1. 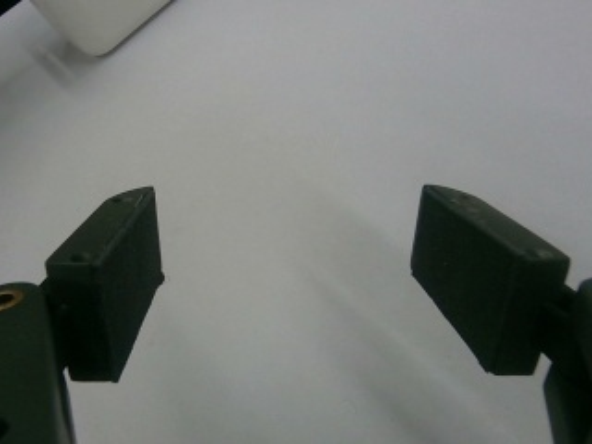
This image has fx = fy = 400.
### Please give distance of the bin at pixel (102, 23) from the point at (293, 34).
15.7 cm

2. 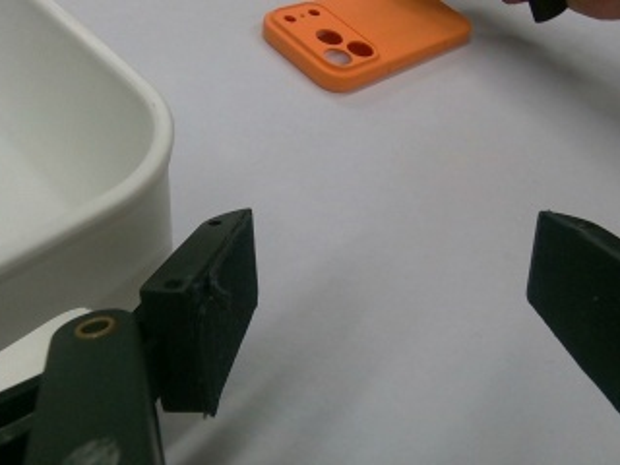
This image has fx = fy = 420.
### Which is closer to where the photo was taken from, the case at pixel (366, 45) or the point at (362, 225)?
the point at (362, 225)

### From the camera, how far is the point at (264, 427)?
13.7 cm

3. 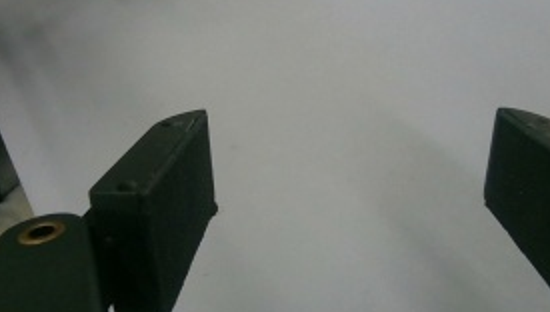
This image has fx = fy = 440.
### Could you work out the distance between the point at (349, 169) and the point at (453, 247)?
5.2 cm

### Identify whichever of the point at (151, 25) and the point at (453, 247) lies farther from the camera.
the point at (151, 25)

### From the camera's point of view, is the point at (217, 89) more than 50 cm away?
no

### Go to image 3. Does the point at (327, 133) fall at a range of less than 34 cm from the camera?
yes

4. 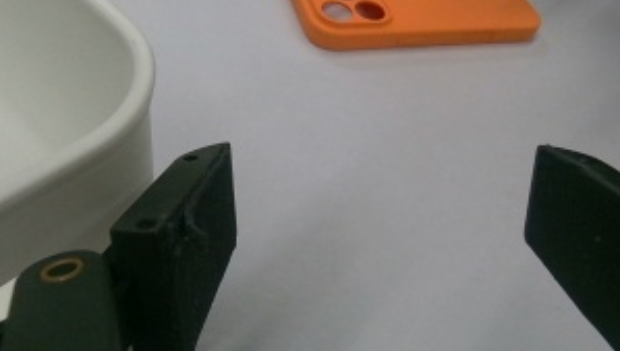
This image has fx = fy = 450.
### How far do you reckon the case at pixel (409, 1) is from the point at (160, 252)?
23.0 cm

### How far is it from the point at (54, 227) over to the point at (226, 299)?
8.9 cm

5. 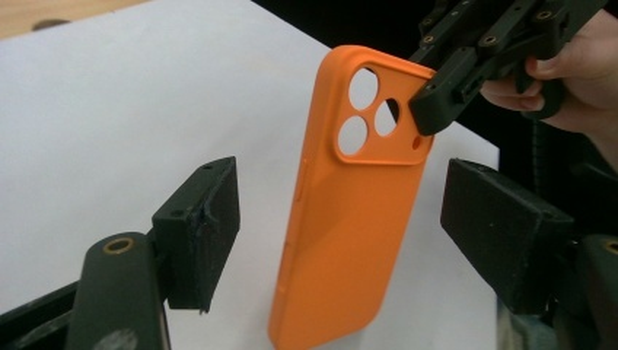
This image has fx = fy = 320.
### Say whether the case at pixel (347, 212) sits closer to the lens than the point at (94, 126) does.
yes

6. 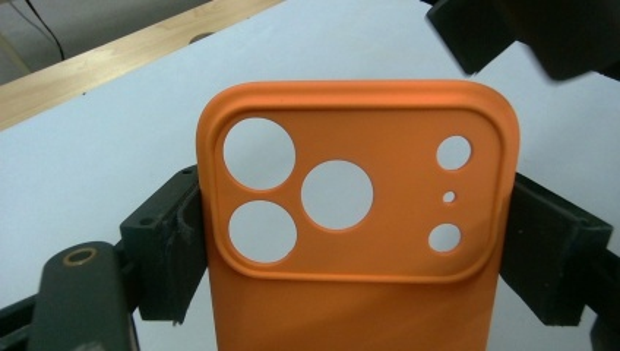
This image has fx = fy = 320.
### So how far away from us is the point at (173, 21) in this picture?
41.9 cm

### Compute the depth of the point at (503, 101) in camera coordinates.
7.2 cm

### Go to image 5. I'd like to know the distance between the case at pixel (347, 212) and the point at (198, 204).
8.5 cm

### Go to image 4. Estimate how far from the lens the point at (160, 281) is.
7.1 cm

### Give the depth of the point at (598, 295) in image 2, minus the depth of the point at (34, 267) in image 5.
-10.2 cm

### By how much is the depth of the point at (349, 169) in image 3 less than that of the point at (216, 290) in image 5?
3.1 cm

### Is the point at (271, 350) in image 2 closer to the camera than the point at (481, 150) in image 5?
yes

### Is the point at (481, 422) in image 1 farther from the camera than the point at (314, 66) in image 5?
no

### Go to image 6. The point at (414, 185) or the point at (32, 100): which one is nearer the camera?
the point at (414, 185)

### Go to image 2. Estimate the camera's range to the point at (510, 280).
18.8 cm

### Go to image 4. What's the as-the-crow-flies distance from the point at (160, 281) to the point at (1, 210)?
2.4 cm

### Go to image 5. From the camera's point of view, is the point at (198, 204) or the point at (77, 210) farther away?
the point at (77, 210)

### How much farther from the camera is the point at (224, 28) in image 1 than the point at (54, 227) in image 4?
22.8 cm

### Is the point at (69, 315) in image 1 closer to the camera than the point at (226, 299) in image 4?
yes

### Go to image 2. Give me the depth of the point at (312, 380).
14.8 cm

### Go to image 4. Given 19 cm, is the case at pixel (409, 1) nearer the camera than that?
no

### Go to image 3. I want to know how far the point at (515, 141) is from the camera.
9.0 cm

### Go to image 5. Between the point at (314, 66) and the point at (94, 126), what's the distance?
27.5 cm

